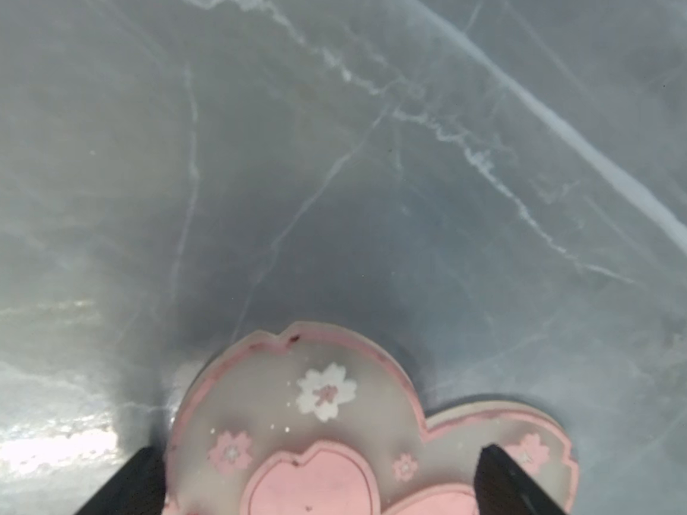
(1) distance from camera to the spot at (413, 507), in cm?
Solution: 11.4
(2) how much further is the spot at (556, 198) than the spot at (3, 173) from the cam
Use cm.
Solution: 2.9
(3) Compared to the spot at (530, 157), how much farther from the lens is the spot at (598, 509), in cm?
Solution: 4.3
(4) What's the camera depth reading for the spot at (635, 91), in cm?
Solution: 9.6
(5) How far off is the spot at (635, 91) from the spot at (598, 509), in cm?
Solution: 12.1
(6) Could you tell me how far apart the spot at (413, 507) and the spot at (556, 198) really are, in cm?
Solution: 8.5
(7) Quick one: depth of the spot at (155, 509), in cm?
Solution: 9.0
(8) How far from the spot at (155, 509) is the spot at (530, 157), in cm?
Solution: 11.4
